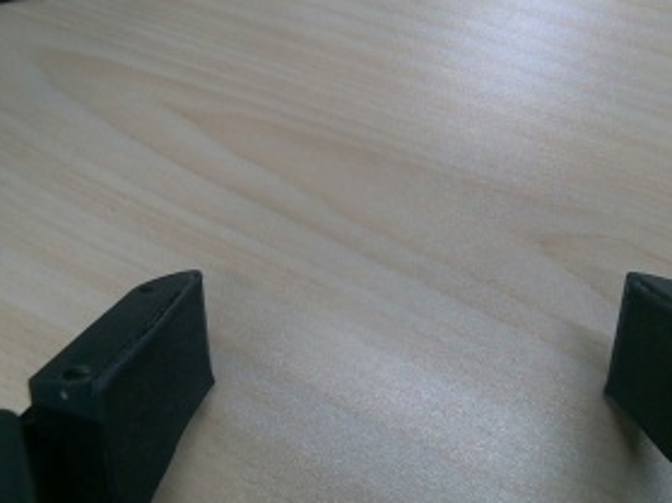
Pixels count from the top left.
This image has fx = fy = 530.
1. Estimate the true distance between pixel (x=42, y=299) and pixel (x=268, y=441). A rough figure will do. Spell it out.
Six centimetres.
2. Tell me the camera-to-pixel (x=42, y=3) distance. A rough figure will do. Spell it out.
Seventeen centimetres.
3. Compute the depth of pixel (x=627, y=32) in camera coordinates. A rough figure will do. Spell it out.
Fifteen centimetres.
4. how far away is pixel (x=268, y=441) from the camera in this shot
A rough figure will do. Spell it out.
Ten centimetres.
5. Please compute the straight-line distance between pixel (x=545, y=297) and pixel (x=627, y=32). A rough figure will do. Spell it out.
Nine centimetres.
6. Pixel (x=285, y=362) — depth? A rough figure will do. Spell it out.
Eleven centimetres.
